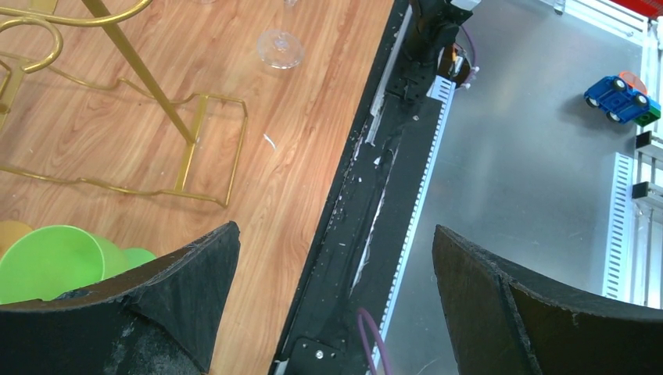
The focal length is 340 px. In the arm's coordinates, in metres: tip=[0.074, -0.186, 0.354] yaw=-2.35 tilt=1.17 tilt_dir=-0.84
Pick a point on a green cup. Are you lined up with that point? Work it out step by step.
Green cup: pixel (61, 259)
Going straight down, the gripper lands at: (298, 268)
Offset right in the image: about -0.243 m
Offset up in the image: about -0.001 m
Image right, in the arm's axes = (cos(yaw), sin(yaw)) = (cos(-2.35), sin(-2.35)) = (-0.703, -0.711)
Image up, in the arm's axes = (-sin(yaw), cos(yaw)) = (0.711, -0.703)
Move = offset right * image right + offset up * image up = -0.243 * (-0.703, -0.711) + (-0.001) * (0.711, -0.703) = (0.170, 0.173) m
New position = tip + move = (0.074, -0.186) + (0.170, 0.173) = (0.244, -0.013) m
Length of the move = sqrt(0.170^2 + 0.173^2) = 0.243 m
Lined up (within 0.02 m)? 0.243 >= 0.02, so no
